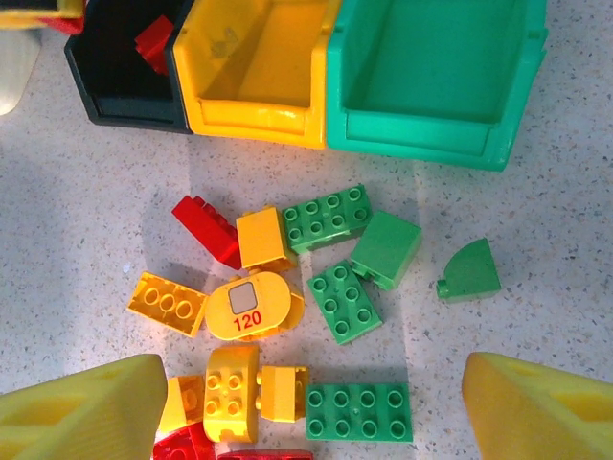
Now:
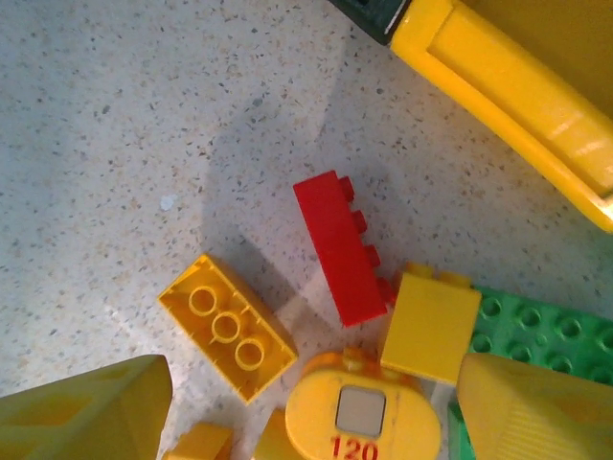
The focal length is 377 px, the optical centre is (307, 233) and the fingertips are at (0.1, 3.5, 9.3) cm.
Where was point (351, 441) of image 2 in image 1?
[244, 316]
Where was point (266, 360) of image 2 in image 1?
[193, 307]
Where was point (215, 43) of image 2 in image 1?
[127, 180]
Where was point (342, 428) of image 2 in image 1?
[237, 313]
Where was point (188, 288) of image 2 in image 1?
[142, 295]
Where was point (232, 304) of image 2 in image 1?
[168, 290]
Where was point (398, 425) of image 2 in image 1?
[264, 293]
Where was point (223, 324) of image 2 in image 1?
[165, 302]
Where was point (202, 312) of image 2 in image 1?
[153, 302]
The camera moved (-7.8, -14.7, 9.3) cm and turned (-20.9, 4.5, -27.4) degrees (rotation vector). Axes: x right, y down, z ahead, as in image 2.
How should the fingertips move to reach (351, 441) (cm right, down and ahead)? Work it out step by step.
Same point in image 1: (244, 316)
Lens distortion: small
Corrected for the turn = (244, 316) rotated by (20.9, -4.5, 27.4) degrees = (215, 136)
Shift in y = 136 - 441 = -305 px
Pixels from centre = 136 - 233 = -97 px
Depth = (focal length × move down - pixels from centre × move ahead) / shift = (377 × (-14.7) - (-97) × 9.3) / (-305) = (-5541.9 - (-902.1)) / (-305) = -4639.8 / (-305) = 15.2 cm
Right of the camera = (x - centre x) × depth / focal length = (351 - 307) × 15.2 / 377 = 1.8 cm
Down from the camera = (y - centre y) × depth / focal length = (441 - 233) × 15.2 / 377 = 8.4 cm
From the fingertips = (right, down, depth) - fingertips = (1.8, 8.4, 15.2) - (0.1, 3.5, 9.3) = (1.7, 4.9, 5.9) cm
Is that point where the fingertips would close? no
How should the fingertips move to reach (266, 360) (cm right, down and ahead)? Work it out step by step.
Same point in image 1: (193, 307)
Lens distortion: small
Corrected for the turn = (193, 307) rotated by (20.9, -4.5, 27.4) degrees = (169, 101)
Shift in y = 101 - 360 = -259 px
Pixels from centre = 101 - 233 = -132 px
Depth = (focal length × move down - pixels from centre × move ahead) / shift = (377 × (-14.7) - (-132) × 9.3) / (-259) = (-5541.9 - (-1227.6)) / (-259) = -4314.3 / (-259) = 16.7 cm
Right of the camera = (x - centre x) × depth / focal length = (266 - 307) × 16.7 / 377 = -1.8 cm
Down from the camera = (y - centre y) × depth / focal length = (360 - 233) × 16.7 / 377 = 5.6 cm
From the fingertips = (right, down, depth) - fingertips = (-1.8, 5.6, 16.7) - (0.1, 3.5, 9.3) = (-1.9, 2.1, 7.4) cm
Is that point where the fingertips would close? no
